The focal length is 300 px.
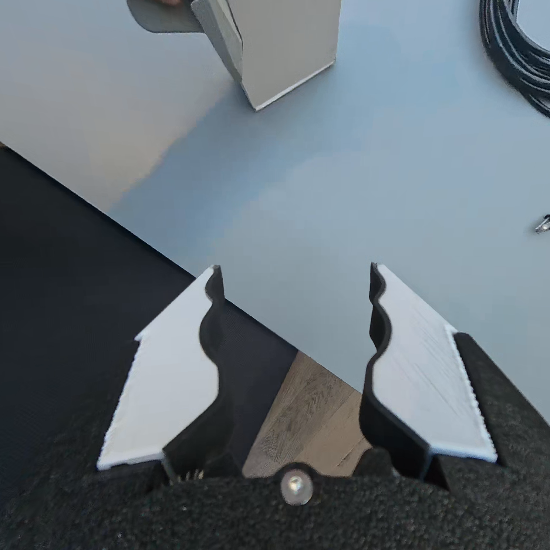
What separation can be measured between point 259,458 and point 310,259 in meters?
1.209

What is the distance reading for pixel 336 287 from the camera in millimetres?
376

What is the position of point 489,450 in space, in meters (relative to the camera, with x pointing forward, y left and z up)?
(0.055, -0.045, -0.036)

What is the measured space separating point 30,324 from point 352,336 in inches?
12.95

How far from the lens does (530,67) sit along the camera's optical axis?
0.997 ft

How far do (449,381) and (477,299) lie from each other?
13.94 inches

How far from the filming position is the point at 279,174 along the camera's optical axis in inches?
14.49

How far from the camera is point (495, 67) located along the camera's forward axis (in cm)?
32.5

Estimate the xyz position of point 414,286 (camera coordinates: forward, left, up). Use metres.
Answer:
(0.363, -0.179, -0.015)

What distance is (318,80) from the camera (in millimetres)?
350

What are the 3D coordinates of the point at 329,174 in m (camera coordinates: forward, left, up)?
(0.361, -0.067, 0.119)

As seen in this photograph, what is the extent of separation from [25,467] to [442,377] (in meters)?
0.251

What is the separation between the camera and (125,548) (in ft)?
0.142

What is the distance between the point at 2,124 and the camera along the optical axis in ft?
1.314

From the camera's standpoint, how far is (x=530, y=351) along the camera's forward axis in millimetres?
353

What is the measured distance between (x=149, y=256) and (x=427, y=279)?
35.1cm

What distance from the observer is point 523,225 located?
33.8 centimetres

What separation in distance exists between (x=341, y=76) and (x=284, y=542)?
40.8 cm
